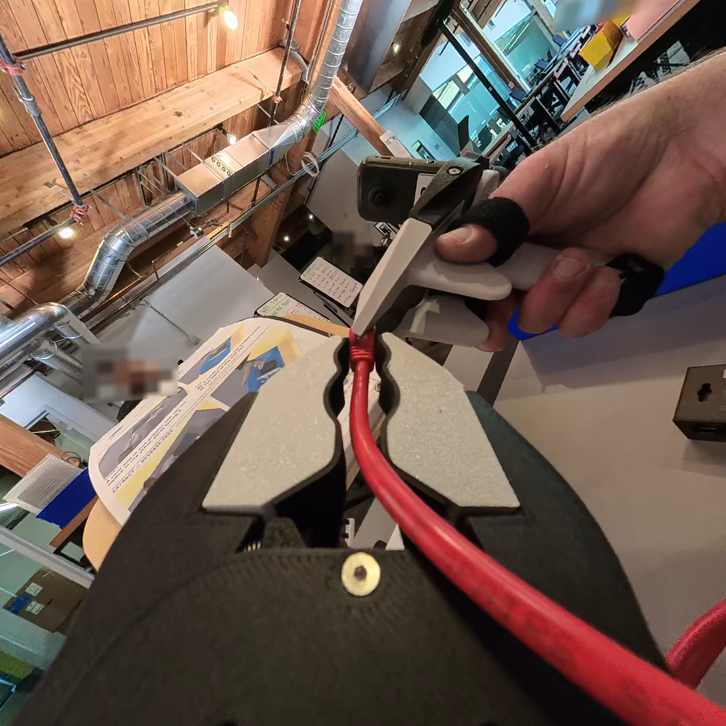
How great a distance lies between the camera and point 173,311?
13.799 feet

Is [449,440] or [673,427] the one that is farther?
[673,427]

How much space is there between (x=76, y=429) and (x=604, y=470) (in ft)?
13.579

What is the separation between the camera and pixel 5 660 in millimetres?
3786

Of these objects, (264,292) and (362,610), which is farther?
(264,292)

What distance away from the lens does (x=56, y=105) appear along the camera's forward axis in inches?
89.21

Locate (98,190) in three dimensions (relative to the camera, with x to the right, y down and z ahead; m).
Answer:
(-2.643, -1.719, 3.039)

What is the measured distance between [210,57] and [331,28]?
1.256 meters

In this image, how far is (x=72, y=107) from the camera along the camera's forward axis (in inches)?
92.96

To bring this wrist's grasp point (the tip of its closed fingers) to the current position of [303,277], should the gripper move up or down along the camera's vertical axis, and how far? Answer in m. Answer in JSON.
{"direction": "up", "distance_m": 0.464}

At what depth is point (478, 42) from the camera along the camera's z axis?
4923 mm

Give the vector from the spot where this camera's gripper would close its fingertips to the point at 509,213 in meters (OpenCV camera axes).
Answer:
(0.069, -0.060, 0.000)

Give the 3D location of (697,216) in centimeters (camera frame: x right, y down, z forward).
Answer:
(15.6, -6.9, 14.2)

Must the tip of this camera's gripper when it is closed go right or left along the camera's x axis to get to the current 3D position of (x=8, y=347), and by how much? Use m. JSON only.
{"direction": "left", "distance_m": 2.492}

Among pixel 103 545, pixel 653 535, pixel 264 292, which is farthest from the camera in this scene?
pixel 264 292

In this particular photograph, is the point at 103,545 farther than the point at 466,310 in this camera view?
Yes

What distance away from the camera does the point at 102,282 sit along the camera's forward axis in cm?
284.4

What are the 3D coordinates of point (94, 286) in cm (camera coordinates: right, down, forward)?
(-250.5, -71.4, 284.0)

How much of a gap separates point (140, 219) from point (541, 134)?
590.4cm

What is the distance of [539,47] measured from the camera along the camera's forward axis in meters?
4.919

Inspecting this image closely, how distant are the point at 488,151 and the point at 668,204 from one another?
15.582 ft

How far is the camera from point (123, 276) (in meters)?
3.386

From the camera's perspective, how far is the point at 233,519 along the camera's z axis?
61mm

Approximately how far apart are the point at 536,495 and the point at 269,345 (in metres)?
0.384

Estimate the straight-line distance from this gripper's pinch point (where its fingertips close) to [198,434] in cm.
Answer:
28.8

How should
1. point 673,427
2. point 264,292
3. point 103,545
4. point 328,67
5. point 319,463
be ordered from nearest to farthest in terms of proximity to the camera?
point 319,463, point 673,427, point 103,545, point 328,67, point 264,292

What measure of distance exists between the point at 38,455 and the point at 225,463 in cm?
273.7
